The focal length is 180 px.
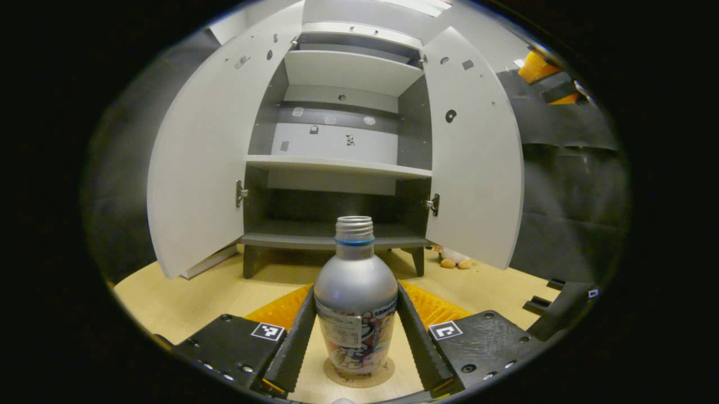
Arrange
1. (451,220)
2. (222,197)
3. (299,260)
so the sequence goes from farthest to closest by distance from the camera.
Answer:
(299,260)
(451,220)
(222,197)

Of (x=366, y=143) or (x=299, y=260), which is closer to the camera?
(x=299, y=260)

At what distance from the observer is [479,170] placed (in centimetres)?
26.5

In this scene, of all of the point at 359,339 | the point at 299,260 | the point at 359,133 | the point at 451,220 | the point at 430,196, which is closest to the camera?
the point at 359,339

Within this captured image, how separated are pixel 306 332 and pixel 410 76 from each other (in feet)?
2.463

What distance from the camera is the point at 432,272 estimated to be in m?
0.478

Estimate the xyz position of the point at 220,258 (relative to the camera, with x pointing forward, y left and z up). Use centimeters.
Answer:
(38.6, 40.2, -18.1)

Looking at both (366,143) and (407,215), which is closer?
(407,215)

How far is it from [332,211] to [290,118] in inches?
16.54

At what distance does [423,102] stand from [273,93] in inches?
18.18

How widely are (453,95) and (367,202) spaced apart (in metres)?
0.479

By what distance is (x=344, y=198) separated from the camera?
617 mm

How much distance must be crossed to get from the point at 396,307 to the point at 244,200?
1.169ft

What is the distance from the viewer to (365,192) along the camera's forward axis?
2.064ft

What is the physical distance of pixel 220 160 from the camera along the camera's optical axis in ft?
0.674

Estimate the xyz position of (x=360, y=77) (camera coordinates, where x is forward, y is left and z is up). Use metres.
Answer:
(0.506, -0.009, 0.530)

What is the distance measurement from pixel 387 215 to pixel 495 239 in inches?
17.90

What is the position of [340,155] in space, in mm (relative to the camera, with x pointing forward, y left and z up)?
(621, 66, 199)

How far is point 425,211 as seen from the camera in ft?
1.444

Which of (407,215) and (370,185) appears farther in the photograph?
(370,185)

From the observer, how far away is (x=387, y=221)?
2.093 feet

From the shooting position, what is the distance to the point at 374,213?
0.651m

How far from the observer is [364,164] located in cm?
37.2
